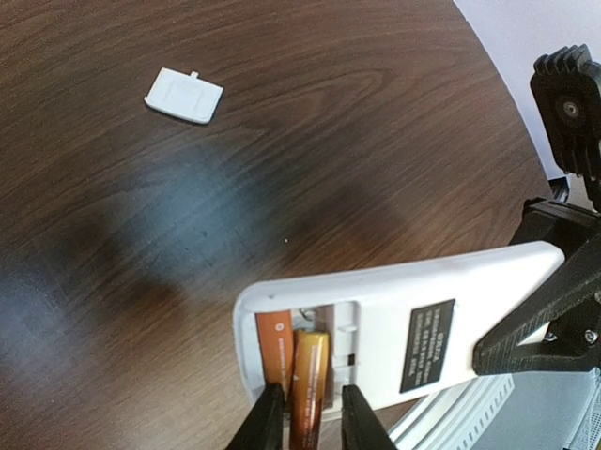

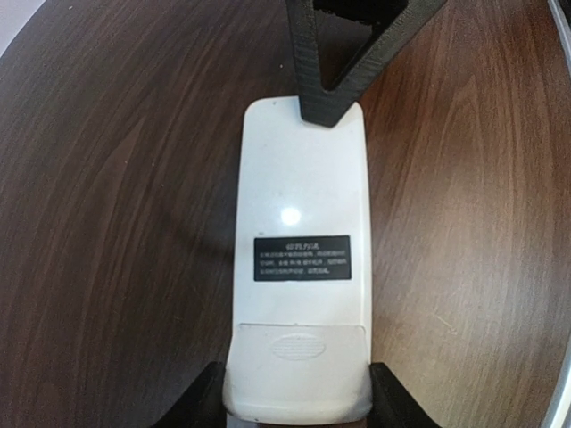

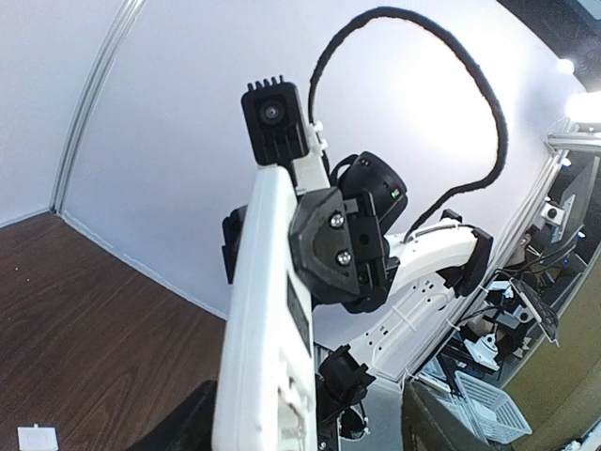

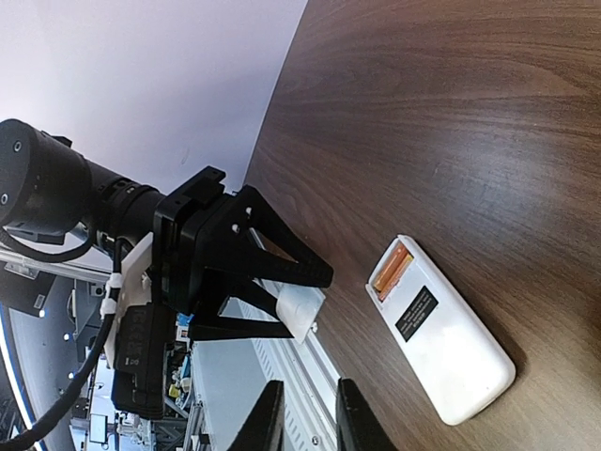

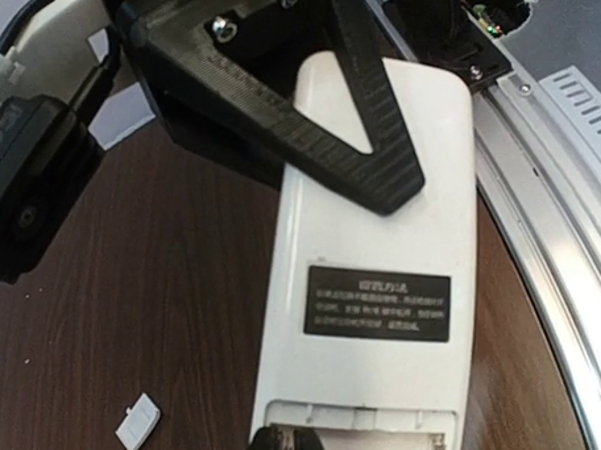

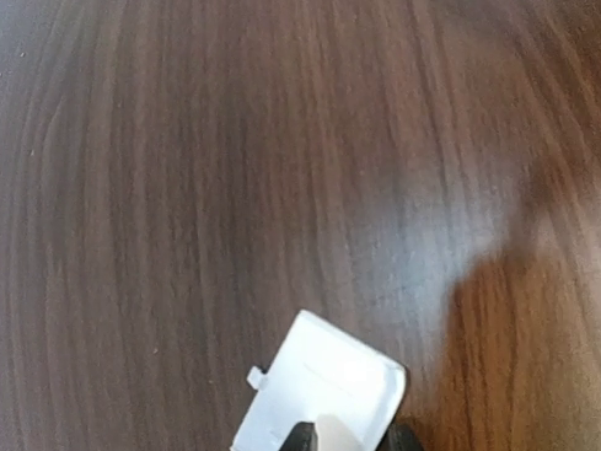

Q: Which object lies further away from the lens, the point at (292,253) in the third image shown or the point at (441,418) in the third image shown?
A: the point at (292,253) in the third image shown
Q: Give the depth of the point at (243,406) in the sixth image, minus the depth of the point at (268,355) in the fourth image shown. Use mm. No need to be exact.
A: -295 millimeters
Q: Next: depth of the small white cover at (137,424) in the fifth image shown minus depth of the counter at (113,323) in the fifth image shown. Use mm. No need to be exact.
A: about -84 millimeters
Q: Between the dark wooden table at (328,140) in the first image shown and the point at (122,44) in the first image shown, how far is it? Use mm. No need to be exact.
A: about 181 millimeters
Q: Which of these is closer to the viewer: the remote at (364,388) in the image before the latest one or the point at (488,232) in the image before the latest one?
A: the remote at (364,388) in the image before the latest one
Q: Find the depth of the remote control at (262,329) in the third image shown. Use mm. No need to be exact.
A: about 78 millimeters
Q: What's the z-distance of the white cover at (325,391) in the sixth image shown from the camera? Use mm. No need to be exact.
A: about 102 millimeters
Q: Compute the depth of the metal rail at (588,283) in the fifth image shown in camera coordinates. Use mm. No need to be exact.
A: about 237 millimeters
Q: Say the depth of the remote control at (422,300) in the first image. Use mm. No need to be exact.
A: about 89 millimeters
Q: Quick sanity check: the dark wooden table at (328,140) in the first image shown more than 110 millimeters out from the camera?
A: yes
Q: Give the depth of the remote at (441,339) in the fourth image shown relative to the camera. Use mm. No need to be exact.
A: about 168 millimeters
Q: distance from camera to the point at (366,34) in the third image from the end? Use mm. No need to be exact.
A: about 348 millimeters
